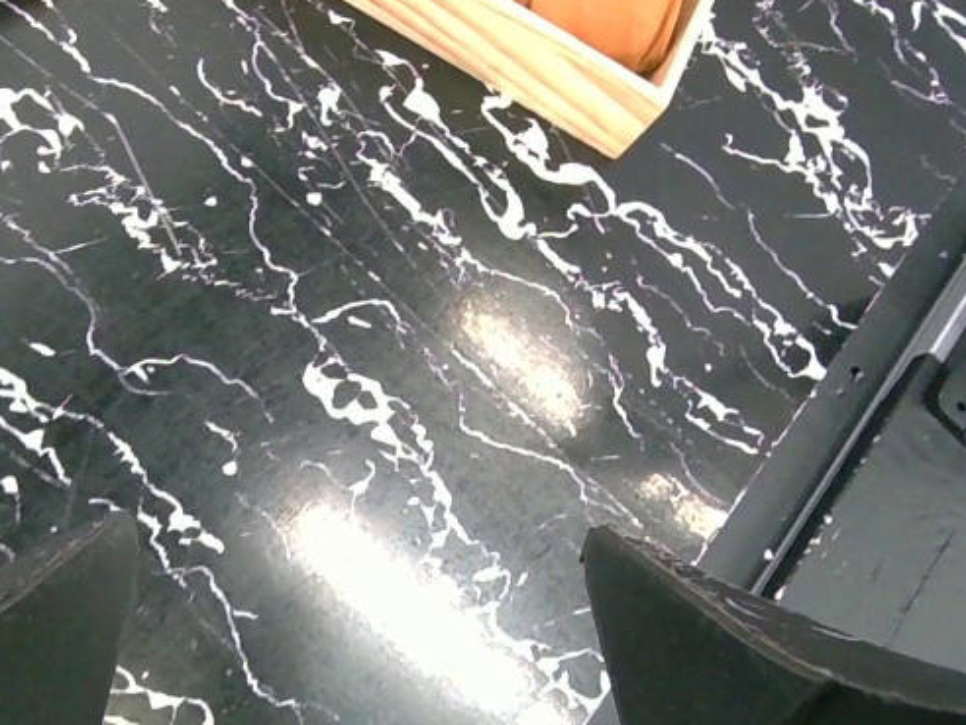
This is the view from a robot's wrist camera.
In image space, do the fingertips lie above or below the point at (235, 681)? above
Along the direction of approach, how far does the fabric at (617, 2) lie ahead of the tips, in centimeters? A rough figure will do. approximately 32 centimeters
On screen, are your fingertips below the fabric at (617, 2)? yes
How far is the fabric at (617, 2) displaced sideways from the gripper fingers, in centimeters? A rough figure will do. right 12 centimeters
